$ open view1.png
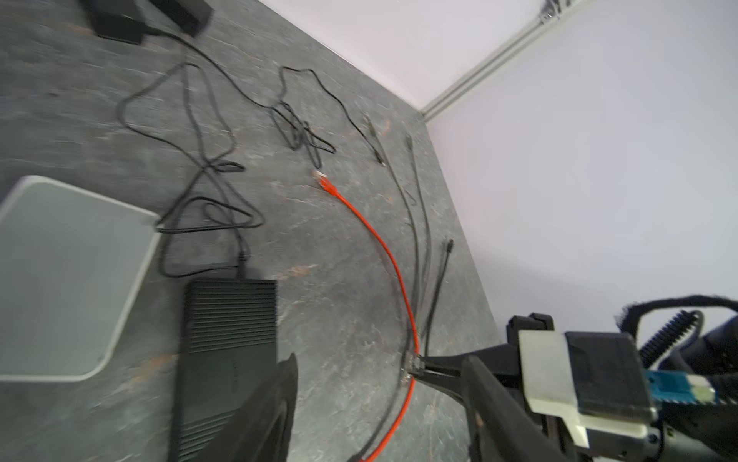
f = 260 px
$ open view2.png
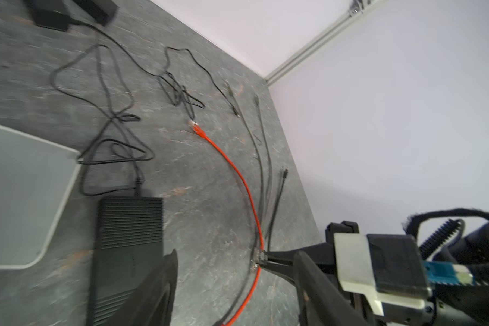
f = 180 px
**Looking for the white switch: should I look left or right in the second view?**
Left

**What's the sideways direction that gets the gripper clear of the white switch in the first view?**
Right

